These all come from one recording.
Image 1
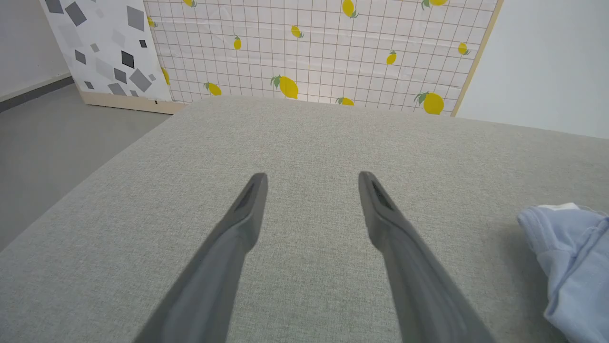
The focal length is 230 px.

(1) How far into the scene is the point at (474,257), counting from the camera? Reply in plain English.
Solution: I'd say 7.8 inches.
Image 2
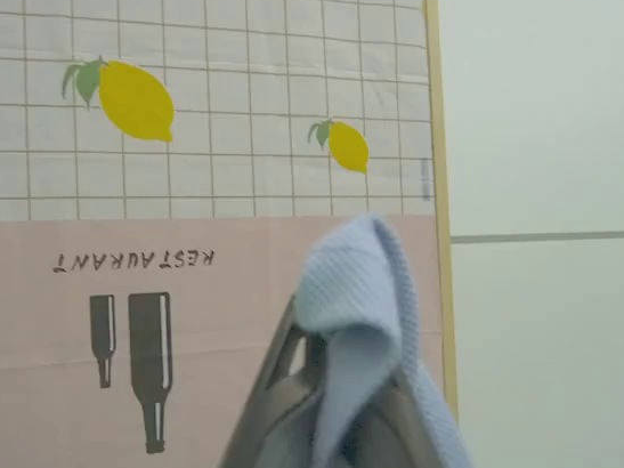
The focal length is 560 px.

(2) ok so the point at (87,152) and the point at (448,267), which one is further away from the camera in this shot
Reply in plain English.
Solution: It's the point at (448,267).
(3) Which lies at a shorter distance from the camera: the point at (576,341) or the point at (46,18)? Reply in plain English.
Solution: the point at (46,18)
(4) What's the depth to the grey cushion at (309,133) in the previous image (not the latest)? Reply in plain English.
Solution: Estimated at 13.8 inches.
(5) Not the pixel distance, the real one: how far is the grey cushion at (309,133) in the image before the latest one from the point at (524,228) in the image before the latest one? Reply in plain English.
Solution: Around 10.3 inches.
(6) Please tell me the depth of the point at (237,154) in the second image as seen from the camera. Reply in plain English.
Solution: It's about 28.7 inches away.
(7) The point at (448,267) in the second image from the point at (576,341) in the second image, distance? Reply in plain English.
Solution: Looks like 15.1 inches.
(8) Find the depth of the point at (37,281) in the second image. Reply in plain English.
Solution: 23.9 inches.
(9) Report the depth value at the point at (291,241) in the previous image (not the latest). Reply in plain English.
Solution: Roughly 8.3 inches from the viewpoint.
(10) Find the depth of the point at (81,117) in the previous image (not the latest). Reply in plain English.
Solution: Looks like 45.6 inches.
